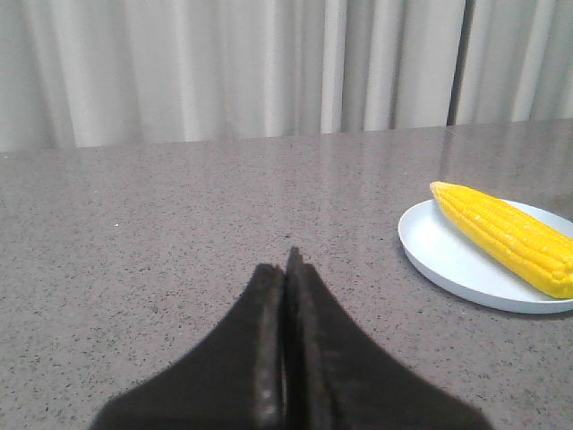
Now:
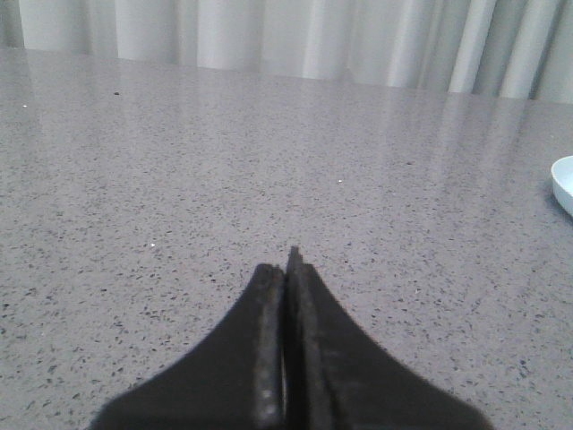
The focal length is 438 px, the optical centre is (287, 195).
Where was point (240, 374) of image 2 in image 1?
on the gripper
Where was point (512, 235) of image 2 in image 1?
[372, 303]
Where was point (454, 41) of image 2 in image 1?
[317, 89]
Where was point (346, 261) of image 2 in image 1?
hidden
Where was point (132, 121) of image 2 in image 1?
[15, 246]
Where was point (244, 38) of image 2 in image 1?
[120, 114]
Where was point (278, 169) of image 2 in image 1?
[170, 276]
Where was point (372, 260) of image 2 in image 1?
hidden
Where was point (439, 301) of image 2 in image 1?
hidden
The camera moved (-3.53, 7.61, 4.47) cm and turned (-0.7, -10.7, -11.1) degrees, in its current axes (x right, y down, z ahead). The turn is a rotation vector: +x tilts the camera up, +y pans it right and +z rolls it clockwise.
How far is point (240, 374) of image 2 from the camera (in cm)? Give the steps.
In image 1: it moves with the camera, so can't triangulate
Depth by eye ~ 6.7 cm
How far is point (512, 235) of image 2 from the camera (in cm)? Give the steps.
In image 1: (372, 303)
Lens distortion: small
With the camera's turn undone = (372, 303) rotated by (0.7, 10.7, 11.1) degrees = (437, 326)
Parallax in y = 326 - 235 = 91 px
Pixels from centre = 326 - 195 = 131 px
Depth = (focal length * move down - pixels from centre * move ahead) / parallax = (438 * 7.61 - 131 * 4.47) / 91 = (3333.18 - 585.57) / 91 = 2747.61 / 91 = 30.2 cm
